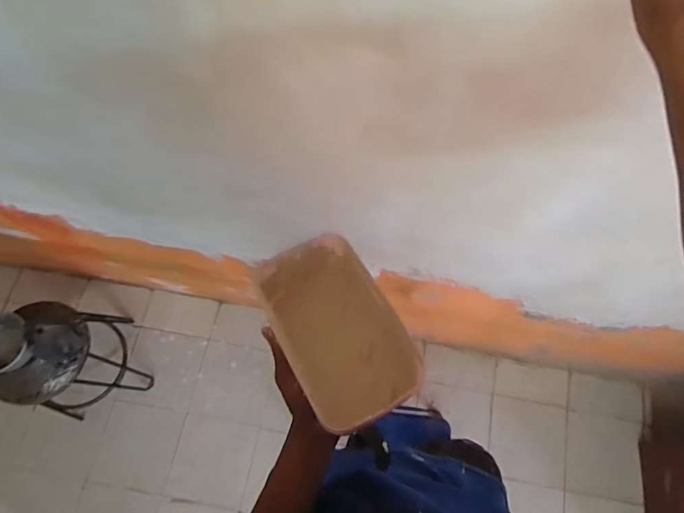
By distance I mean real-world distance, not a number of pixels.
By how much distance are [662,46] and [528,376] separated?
184.3 centimetres

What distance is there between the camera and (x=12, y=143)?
844 millimetres

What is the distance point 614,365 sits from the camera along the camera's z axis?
1.733 m

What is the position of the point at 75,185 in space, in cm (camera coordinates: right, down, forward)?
(-54.5, -14.7, 98.0)

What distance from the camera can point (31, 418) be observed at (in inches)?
75.42

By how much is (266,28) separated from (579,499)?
1.996m

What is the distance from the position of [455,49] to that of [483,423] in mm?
1717

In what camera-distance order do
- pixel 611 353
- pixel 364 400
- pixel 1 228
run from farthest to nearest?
1. pixel 611 353
2. pixel 1 228
3. pixel 364 400

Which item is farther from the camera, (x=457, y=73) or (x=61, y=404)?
(x=61, y=404)

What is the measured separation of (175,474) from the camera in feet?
6.000

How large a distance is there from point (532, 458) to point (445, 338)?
0.595 m

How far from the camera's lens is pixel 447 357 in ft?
6.311

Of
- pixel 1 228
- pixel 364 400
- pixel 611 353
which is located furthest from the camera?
pixel 611 353

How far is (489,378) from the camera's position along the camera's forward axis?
74.71 inches

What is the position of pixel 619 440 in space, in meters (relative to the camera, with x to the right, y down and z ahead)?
(1.081, 0.714, 1.717)

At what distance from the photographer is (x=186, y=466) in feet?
6.041

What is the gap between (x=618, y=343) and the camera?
1.712 meters

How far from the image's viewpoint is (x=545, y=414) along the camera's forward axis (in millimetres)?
1847

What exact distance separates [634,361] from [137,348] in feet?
6.469

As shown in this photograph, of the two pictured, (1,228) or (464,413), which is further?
(464,413)

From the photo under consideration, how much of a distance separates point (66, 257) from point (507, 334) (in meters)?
1.720

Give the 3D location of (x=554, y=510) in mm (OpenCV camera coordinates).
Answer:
(843, 1003, 1761)
